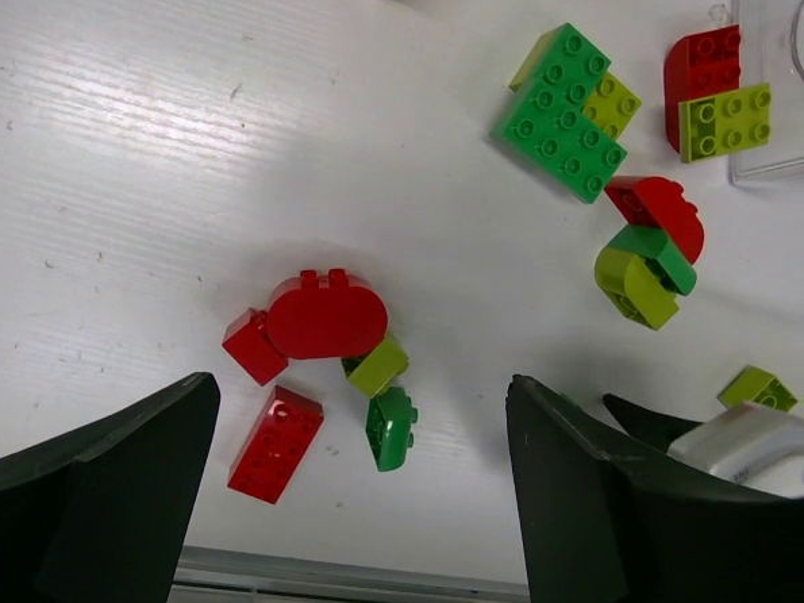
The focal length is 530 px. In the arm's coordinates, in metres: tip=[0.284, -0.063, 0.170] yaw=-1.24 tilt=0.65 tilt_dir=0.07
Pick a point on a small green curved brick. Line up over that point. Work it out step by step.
Small green curved brick: pixel (649, 242)
Where the gripper would land: (312, 298)
Error right in the image ≈ 0.188 m
Error up in the image ≈ 0.026 m
Image right, in the arm's axes = (cos(yaw), sin(yaw)) = (cos(-1.24), sin(-1.24)) = (0.325, -0.946)
Image up, in the arm's axes = (-sin(yaw), cos(yaw)) = (0.946, 0.325)
Move = error right × image right + error up × image up = 0.188 × (0.325, -0.946) + 0.026 × (0.946, 0.325) = (0.086, -0.169) m
Goal = tip + move = (0.284, -0.063) + (0.086, -0.169) = (0.370, -0.232) m
Length of the move = √(0.086² + (-0.169)²) = 0.190 m
Lined up already (within 0.02 m)? 0.190 ≥ 0.02, so no
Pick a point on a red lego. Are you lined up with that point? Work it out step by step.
Red lego: pixel (285, 427)
Where the gripper would land: (312, 298)
Error right in the image ≈ -0.017 m
Error up in the image ≈ -0.077 m
Image right, in the arm's axes = (cos(yaw), sin(yaw)) = (cos(-1.24), sin(-1.24)) = (0.325, -0.946)
Image up, in the arm's axes = (-sin(yaw), cos(yaw)) = (0.946, 0.325)
Move = error right × image right + error up × image up = -0.017 × (0.325, -0.946) + (-0.077) × (0.946, 0.325) = (-0.078, -0.009) m
Goal = tip + move = (0.284, -0.063) + (-0.078, -0.009) = (0.206, -0.072) m
Length of the move = √((-0.078)² + (-0.009)²) = 0.079 m
Lined up (within 0.02 m)? 0.079 ≥ 0.02, so no
